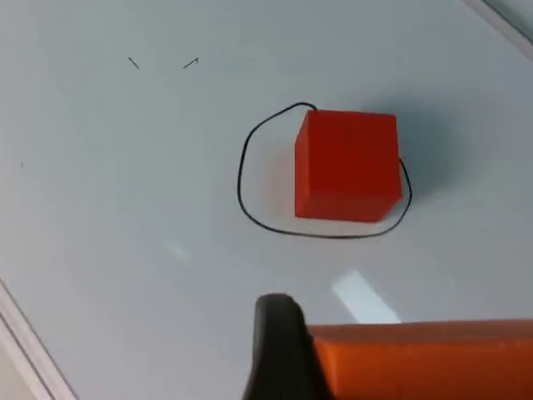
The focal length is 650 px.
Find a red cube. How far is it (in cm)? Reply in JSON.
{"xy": [346, 165], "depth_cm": 35.6}
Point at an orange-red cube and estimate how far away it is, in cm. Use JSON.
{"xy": [426, 357], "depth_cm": 8.9}
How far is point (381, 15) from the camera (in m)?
0.46
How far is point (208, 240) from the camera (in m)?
0.39
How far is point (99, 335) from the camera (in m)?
0.37
